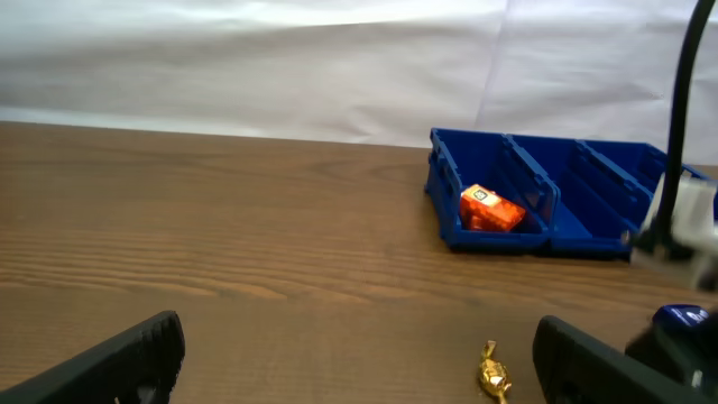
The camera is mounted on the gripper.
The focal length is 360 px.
The z-distance from the camera to the gold candy at x=495, y=380 is 25.7 cm.
Compared with the fingertips, the orange candy at x=489, y=213 sits off to the side by 12.8 cm right.
In the plane normal to the approach direction, the tool must move to align with the gold candy at x=495, y=380 by 9.6 cm right and 15.4 cm down.
The depth of the orange candy at x=489, y=213 is 38.2 cm.
